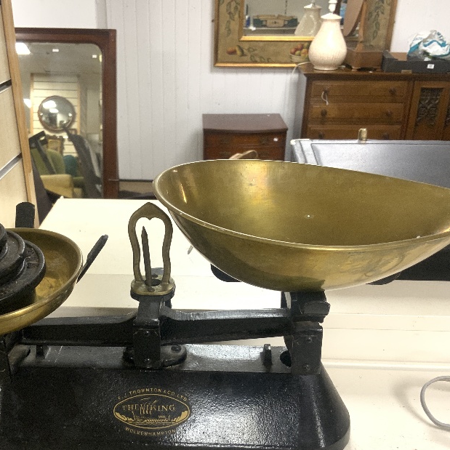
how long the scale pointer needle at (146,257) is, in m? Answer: It comes to about 0.05 meters.
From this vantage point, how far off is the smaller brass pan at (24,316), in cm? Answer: It's about 66 centimeters away.
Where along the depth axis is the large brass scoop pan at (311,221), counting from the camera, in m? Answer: Estimated at 0.78 meters.
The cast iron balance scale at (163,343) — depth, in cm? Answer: The depth is 73 centimeters.
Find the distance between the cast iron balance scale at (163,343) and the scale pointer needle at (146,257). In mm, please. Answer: Around 76 millimeters, point to point.
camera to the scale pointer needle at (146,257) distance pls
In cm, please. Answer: Around 73 centimeters.
